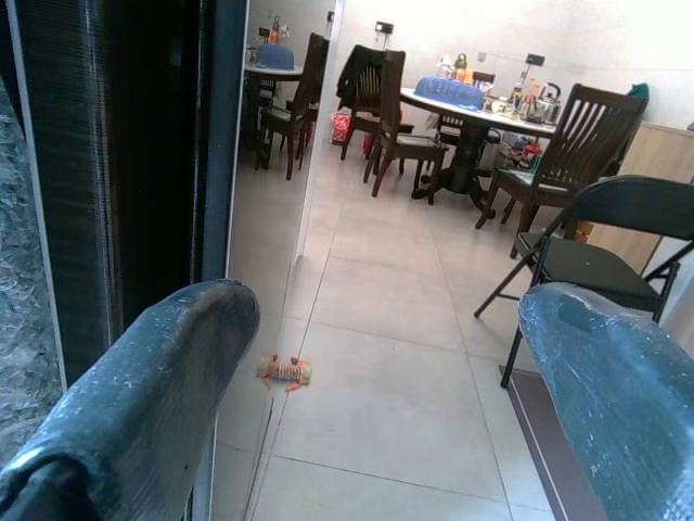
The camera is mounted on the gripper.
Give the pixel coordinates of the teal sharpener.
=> Can't see any teal sharpener.
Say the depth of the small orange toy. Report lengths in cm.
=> ~117 centimetres.
